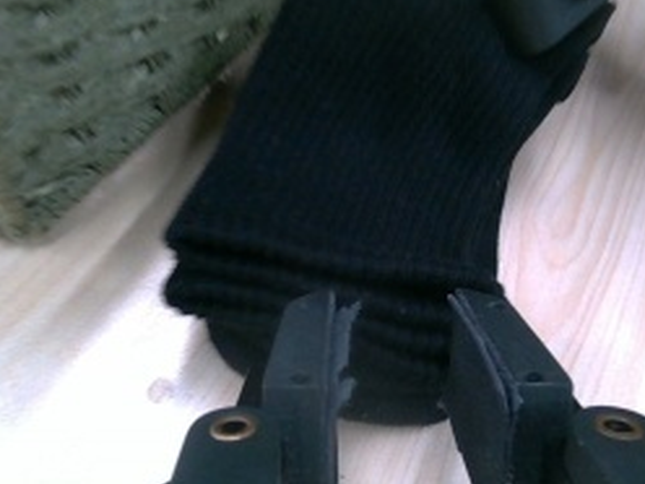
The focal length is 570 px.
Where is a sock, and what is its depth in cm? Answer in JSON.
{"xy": [347, 196], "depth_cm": 12.0}
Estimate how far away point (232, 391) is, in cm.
13.9
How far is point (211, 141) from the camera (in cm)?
17.8
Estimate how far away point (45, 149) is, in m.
0.134
